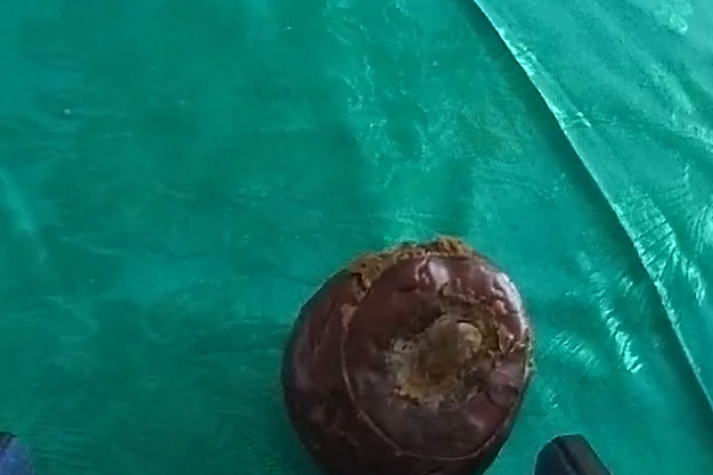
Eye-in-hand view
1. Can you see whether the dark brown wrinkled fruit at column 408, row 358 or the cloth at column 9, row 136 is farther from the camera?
cloth
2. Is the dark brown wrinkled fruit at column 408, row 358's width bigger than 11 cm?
nope
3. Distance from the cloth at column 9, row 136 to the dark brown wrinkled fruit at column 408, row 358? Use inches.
4.3
